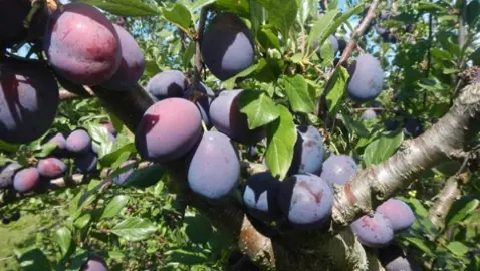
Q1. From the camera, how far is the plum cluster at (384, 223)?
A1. 60.1 centimetres.

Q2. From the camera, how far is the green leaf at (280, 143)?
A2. 48.2 centimetres.

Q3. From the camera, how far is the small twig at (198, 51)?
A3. 49.9 centimetres.

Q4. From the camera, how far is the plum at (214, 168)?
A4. 48.6 centimetres.

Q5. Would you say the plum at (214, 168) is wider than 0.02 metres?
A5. Yes.

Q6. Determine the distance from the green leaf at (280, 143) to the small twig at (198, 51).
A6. 9.0 centimetres.

